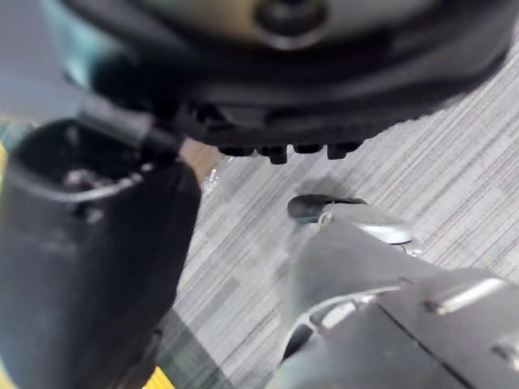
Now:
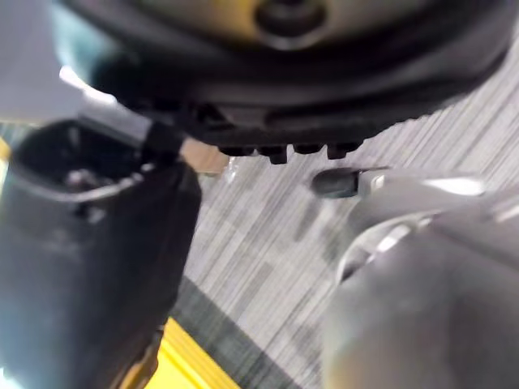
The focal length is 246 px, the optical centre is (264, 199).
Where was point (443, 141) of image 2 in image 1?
[414, 183]
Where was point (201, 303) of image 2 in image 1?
hidden
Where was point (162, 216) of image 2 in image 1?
on the gripper
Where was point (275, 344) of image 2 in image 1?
[231, 361]
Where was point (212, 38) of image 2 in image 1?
on the gripper
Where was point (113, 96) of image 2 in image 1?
moved
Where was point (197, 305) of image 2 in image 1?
hidden
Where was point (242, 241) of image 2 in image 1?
[213, 252]
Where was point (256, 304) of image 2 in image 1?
[218, 318]
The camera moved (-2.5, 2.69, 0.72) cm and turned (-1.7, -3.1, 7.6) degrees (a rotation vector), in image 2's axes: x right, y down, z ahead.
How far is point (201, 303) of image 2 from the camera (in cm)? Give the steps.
Match in image 1: hidden, so can't triangulate
Depth ≈ 73.2 cm
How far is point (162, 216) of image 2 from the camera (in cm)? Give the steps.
Match in image 1: it moves with the camera, so can't triangulate
Depth ≈ 5.4 cm
